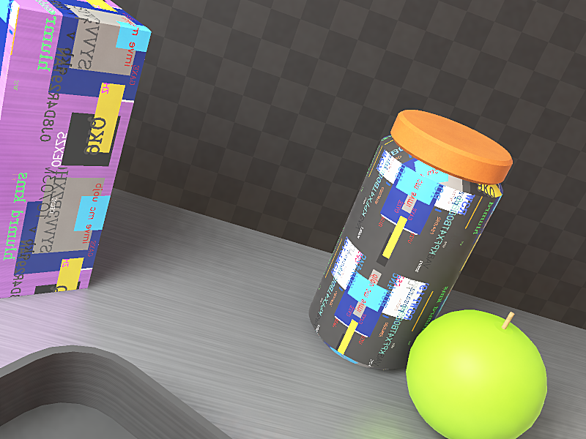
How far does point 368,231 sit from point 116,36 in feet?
0.564

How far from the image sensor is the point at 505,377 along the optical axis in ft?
1.086

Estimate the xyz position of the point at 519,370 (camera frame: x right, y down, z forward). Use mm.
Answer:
(118, 79, 334)

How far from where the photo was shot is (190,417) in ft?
0.883

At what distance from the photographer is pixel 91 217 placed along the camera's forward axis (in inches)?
13.78

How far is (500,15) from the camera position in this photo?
0.507m

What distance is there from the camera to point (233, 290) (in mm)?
428

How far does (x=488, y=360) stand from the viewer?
1.095 ft

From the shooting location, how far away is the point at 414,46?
1.695 feet

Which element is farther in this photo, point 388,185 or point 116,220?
point 116,220

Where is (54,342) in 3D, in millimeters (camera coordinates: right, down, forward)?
(-122, 63, 328)

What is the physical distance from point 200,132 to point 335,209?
13.8cm

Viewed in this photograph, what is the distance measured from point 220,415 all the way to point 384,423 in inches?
3.82

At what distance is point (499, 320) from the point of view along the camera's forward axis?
1.188 ft

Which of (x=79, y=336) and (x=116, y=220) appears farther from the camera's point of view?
(x=116, y=220)

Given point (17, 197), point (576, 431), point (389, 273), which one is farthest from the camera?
point (576, 431)

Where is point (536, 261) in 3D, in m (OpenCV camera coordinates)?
(0.230, 0.040, 0.607)

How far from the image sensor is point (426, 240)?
1.171 ft

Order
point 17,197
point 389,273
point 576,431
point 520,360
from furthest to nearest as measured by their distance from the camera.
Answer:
1. point 576,431
2. point 389,273
3. point 520,360
4. point 17,197

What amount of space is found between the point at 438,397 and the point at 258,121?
0.945ft

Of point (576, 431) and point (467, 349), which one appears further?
point (576, 431)

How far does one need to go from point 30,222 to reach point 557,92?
424 millimetres

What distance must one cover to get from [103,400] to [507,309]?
0.370 meters
